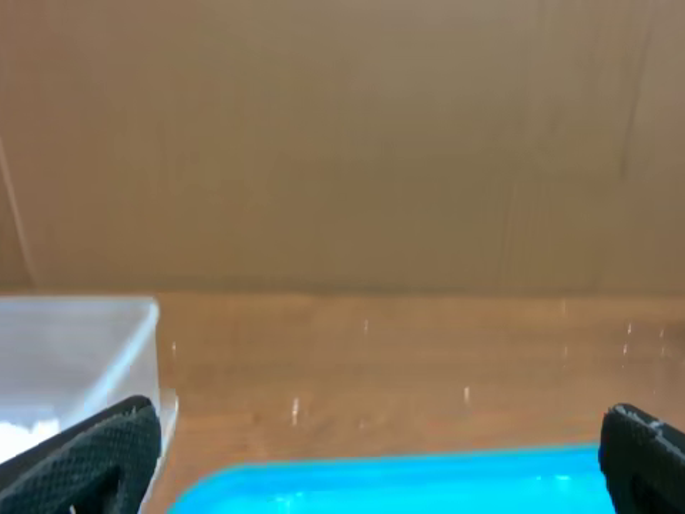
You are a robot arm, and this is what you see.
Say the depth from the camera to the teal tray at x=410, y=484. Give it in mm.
Depth: 331 millimetres.
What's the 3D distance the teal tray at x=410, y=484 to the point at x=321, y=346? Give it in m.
0.212 metres
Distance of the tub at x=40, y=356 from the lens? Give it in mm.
404 millimetres from the camera.
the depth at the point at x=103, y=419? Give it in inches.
That's 3.3 inches.
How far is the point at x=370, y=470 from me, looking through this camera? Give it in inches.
The depth is 13.2 inches.
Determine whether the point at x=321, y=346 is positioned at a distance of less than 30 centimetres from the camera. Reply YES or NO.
NO.
